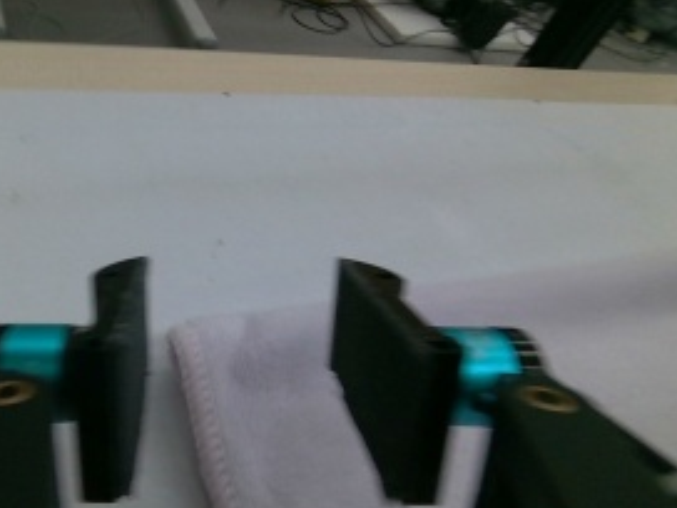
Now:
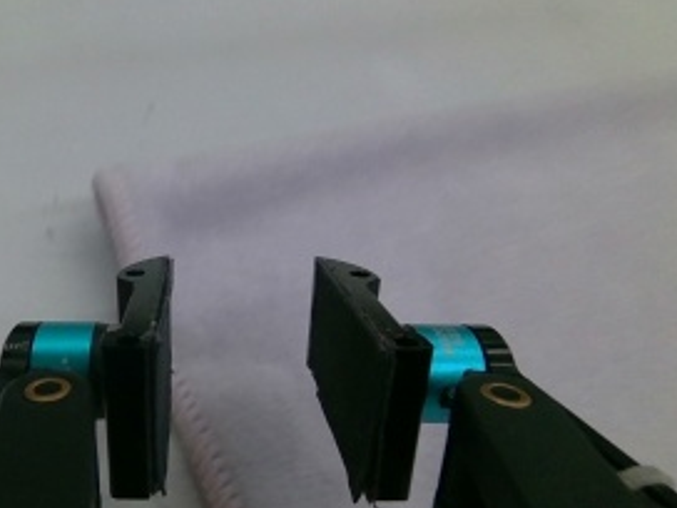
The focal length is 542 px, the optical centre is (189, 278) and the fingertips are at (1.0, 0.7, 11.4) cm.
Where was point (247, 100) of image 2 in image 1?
[310, 241]
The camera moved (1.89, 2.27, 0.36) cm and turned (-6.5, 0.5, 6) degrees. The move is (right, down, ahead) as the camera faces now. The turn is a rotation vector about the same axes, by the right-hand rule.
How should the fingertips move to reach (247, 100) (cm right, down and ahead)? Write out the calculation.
In image 1: (310, 241)
Lens distortion: small
With the camera's turn undone = (310, 241) rotated by (6.5, -0.5, -6) degrees = (299, 166)
Disparity in y = 166 - 100 = 66 px
Pixels from centre = 166 - 278 = -112 px
Depth = (focal length × move down - pixels from centre × move ahead) / disparity = (542 × 2.27 - (-112) × 0.36) / 66 = (1230.34 - (-40.32)) / 66 = 1270.66 / 66 = 19.3 cm
Right of the camera = (x - centre x) × depth / focal length = (247 - 189) × 19.3 / 542 = 2.1 cm
Down from the camera = (y - centre y) × depth / focal length = (100 - 278) × 19.3 / 542 = -6.3 cm
From the fingertips = (right, down, depth) - fingertips = (2.1, -6.3, 19.3) - (1.0, 0.7, 11.4) = (1.1, -7.0, 7.9) cm
Would closing now pinch that exact spot? no
